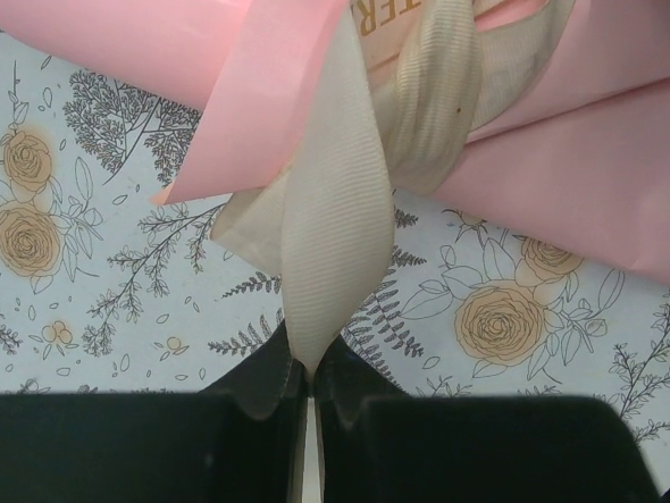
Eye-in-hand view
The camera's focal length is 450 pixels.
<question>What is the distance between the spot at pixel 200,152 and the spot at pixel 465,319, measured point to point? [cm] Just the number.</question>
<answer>13.9</answer>
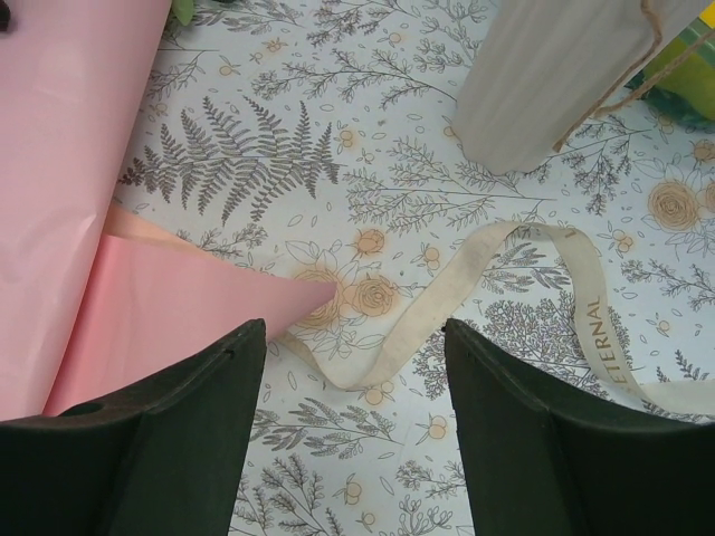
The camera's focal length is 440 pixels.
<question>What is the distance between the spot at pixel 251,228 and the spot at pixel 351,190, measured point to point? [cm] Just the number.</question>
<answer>7.6</answer>
